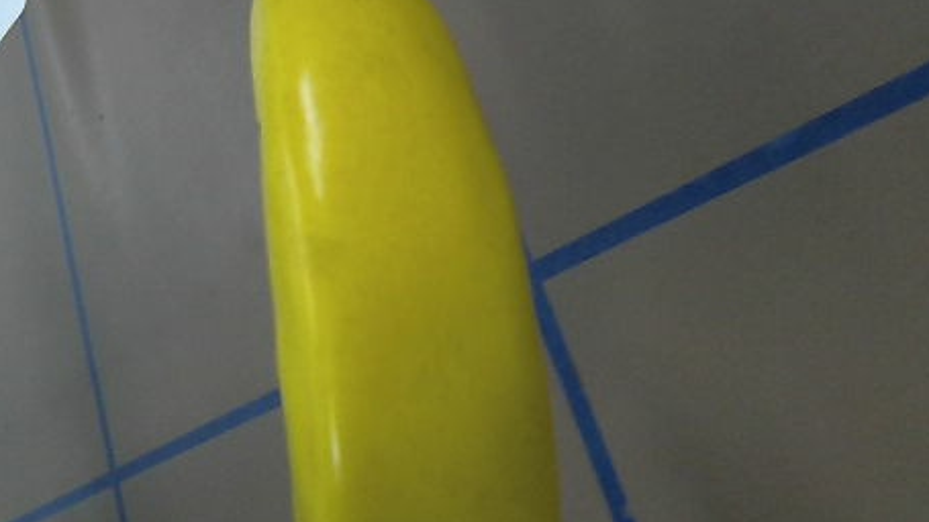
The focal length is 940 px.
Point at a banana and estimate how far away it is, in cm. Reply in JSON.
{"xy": [403, 345], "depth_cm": 11.3}
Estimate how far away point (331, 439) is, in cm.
11.3
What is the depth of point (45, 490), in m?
0.80
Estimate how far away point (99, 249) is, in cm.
73.9
